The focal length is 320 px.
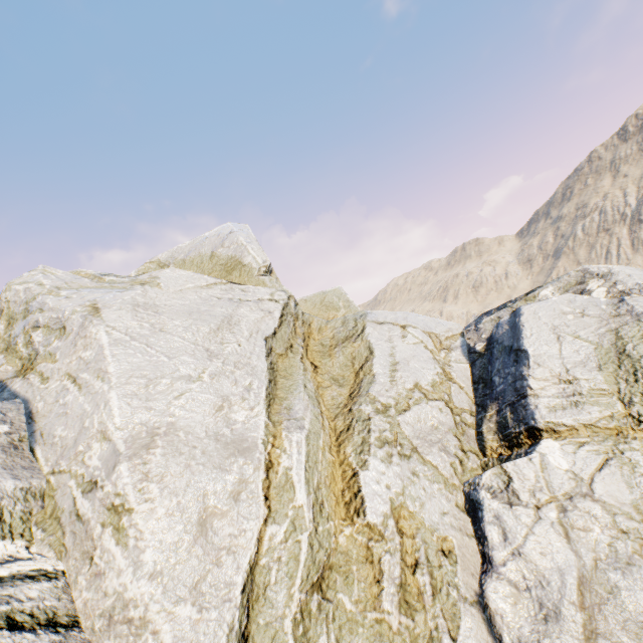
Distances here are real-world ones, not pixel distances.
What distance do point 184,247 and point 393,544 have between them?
9545mm

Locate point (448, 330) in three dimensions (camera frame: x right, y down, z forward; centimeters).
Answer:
(386, 26, 977)

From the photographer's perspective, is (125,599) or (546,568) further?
(546,568)

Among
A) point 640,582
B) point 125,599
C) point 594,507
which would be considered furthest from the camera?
point 594,507

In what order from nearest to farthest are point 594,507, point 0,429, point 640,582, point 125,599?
point 125,599
point 640,582
point 594,507
point 0,429

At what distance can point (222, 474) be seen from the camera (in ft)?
14.5

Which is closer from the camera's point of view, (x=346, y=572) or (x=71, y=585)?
(x=71, y=585)

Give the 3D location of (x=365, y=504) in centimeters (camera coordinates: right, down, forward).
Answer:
(69, 289, 507)

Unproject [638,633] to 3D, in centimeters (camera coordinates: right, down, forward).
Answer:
(360, 355, 366)

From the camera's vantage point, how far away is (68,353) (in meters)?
5.77

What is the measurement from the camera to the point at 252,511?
13.8 ft

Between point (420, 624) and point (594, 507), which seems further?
point (594, 507)

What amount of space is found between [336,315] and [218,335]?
8.80 m

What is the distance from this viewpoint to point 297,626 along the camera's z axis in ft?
12.6

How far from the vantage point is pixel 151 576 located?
3398 mm

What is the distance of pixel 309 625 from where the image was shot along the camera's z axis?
154 inches

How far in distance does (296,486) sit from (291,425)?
1.10 meters

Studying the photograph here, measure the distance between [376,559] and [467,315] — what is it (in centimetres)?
7660

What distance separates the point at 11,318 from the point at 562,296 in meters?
12.4

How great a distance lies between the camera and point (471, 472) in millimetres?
6191

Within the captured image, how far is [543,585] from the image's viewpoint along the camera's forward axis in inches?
163

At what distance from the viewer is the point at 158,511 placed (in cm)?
386

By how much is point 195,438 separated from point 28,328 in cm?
503
